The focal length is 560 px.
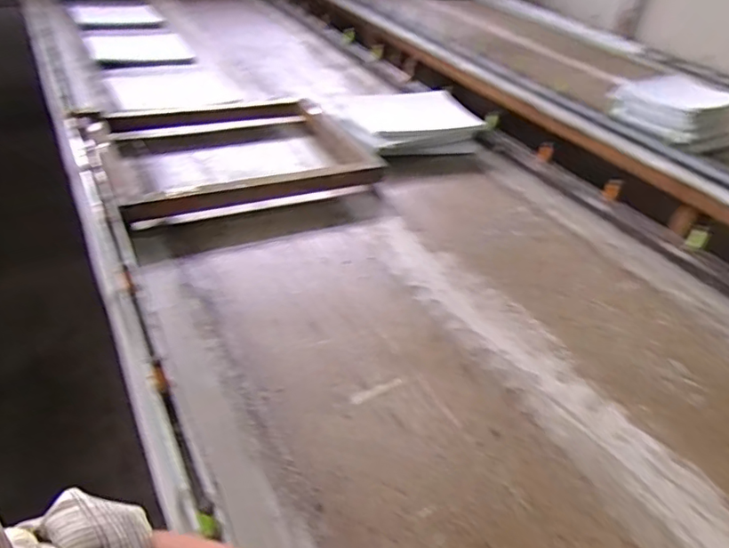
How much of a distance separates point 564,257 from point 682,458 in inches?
16.73

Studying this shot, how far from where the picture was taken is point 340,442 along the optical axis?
64.0 cm

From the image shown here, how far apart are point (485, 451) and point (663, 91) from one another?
4.561 ft

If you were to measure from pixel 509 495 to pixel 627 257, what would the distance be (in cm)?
58.5

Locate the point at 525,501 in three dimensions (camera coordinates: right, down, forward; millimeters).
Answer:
(172, 243, 598)

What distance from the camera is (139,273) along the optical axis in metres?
0.82

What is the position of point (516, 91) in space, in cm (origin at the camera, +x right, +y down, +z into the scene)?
(45.9, -55.3, 169.7)

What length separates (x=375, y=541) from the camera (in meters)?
0.55

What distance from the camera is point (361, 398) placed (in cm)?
69.8

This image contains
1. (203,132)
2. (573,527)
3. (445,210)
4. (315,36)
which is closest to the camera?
(573,527)

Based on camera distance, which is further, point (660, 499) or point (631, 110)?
point (631, 110)

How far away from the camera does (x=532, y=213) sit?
1.12 metres

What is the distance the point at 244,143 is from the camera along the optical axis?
1.31 meters

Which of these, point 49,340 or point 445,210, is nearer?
point 445,210

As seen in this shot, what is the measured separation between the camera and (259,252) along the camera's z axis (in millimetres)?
928

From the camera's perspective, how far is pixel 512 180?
48.11 inches

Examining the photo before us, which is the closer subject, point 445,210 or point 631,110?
point 445,210

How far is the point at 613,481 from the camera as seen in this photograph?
0.62 m

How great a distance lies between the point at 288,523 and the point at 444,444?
0.20 meters

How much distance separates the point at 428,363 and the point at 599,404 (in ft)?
0.73

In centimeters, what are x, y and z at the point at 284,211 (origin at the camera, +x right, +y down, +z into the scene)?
(-15.1, -11.8, 105.4)

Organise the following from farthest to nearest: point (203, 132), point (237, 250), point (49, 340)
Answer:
point (49, 340) > point (203, 132) > point (237, 250)

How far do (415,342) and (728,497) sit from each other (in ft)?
1.30
